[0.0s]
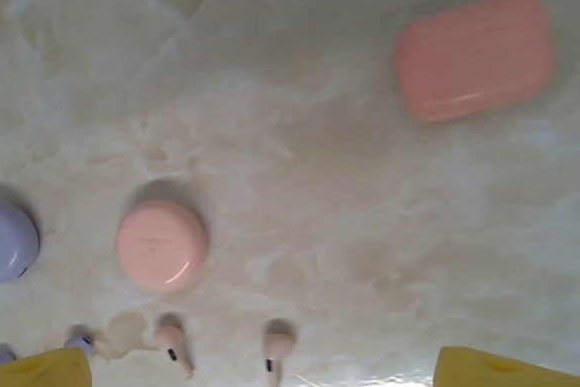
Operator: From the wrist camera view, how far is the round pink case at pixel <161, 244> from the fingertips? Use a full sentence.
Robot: The round pink case at pixel <161, 244> lies roughly 12.1 centimetres from the fingertips.
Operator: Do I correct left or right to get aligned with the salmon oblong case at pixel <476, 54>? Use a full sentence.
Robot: To bring the tool in line with the salmon oblong case at pixel <476, 54>, nudge it right.
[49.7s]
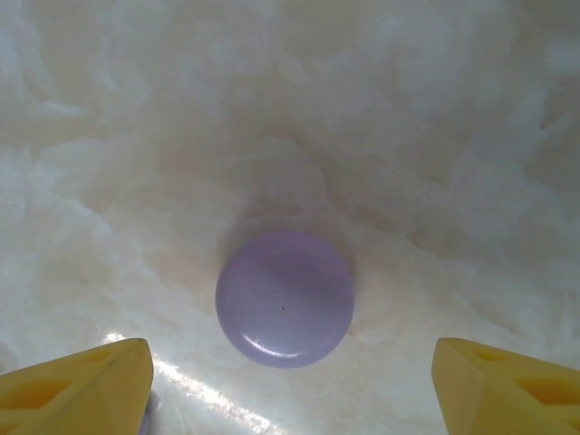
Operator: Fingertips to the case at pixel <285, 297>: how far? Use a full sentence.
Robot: The case at pixel <285, 297> sits 2.8 centimetres from the gripper's fingertips.
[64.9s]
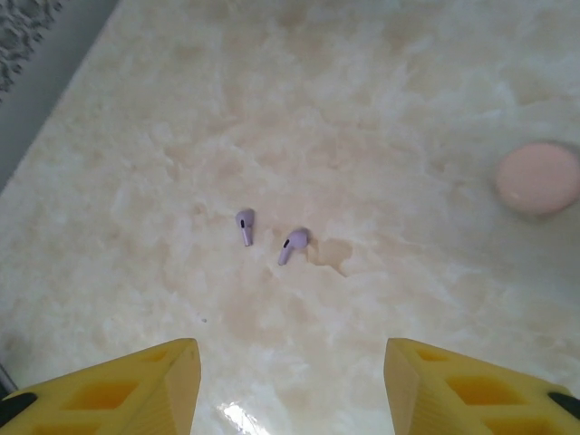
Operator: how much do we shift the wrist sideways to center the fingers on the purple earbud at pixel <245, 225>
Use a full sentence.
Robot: The TCP must translate sideways to align with the purple earbud at pixel <245, 225>, by 3.9 centimetres to the left.
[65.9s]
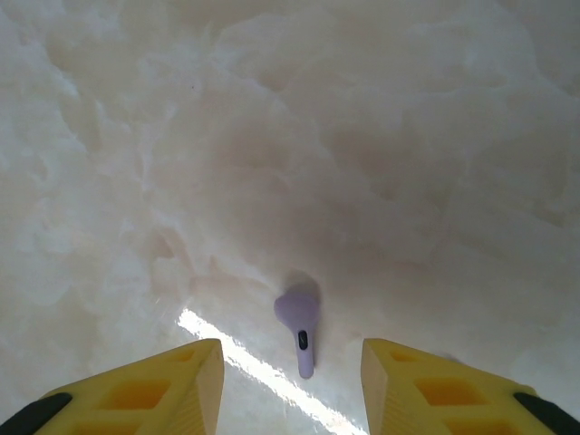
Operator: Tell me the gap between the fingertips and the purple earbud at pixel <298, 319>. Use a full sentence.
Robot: The purple earbud at pixel <298, 319> sits 4.1 centimetres from the gripper's fingertips.
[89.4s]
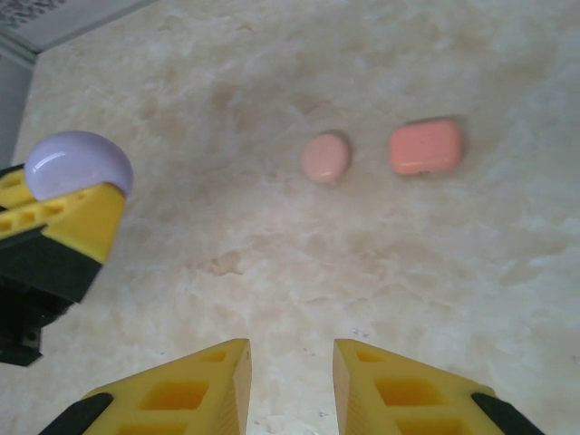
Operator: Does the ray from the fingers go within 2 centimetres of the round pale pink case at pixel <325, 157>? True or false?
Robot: False
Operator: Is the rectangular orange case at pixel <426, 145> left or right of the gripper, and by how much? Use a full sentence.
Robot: Laterally, the rectangular orange case at pixel <426, 145> lies away from the gripper tips by 11.7 centimetres to the right.
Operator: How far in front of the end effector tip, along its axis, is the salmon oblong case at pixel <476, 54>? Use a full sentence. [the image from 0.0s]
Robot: Only counting the approach direction, the salmon oblong case at pixel <476, 54> is forward of the fingertip plane by 10.4 centimetres.
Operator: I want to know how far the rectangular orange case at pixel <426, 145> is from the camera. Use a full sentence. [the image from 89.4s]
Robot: The photo places the rectangular orange case at pixel <426, 145> at a depth of 30.3 centimetres.
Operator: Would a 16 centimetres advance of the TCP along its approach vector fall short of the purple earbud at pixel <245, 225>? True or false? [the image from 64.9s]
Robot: True
